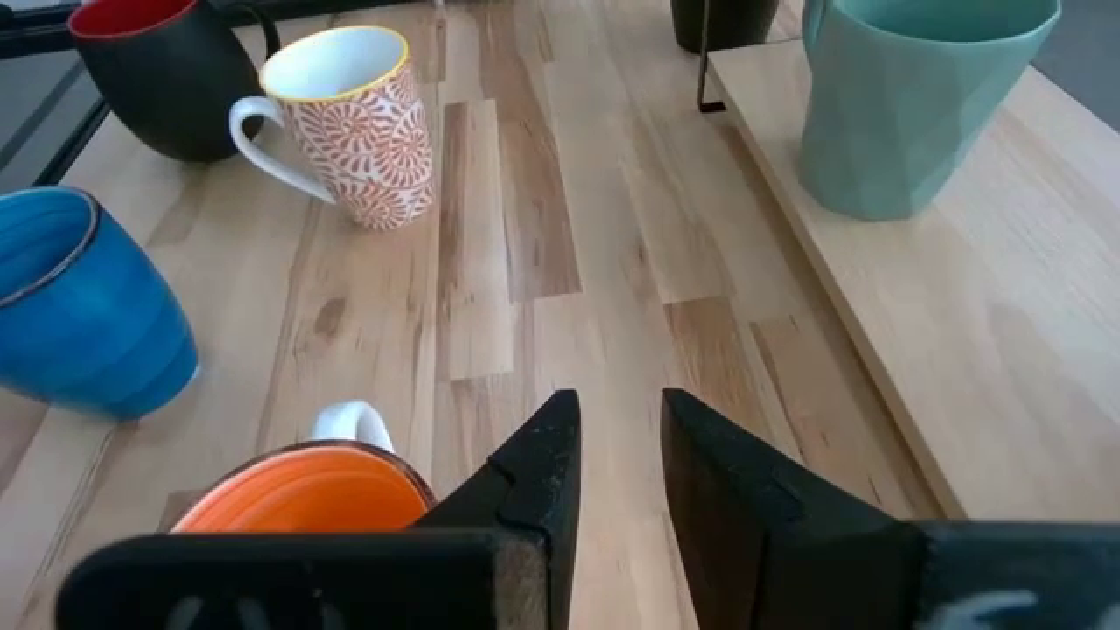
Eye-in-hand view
Suppose the wrist-camera picture is spun 180 degrees. Of the orange mug at pixel [333, 483] or the handle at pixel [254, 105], which ends up closer to the image's bottom?
(a) the orange mug
(b) the handle
(b) the handle
Is the sign of range_to(the orange mug at pixel [333, 483]) minus range_to(the yellow-rimmed mug at pixel [343, 104]) positive or negative?
(a) negative
(b) positive
(a) negative
If each object's y is its pixel distance from the top edge of the image, which is farther from zero, the yellow-rimmed mug at pixel [343, 104] or the orange mug at pixel [333, 483]?
(a) the yellow-rimmed mug
(b) the orange mug
(b) the orange mug
Would the yellow-rimmed mug at pixel [343, 104] lead if the yellow-rimmed mug at pixel [343, 104] and the orange mug at pixel [333, 483] got reeled in toward the camera together?
(a) yes
(b) no
(b) no
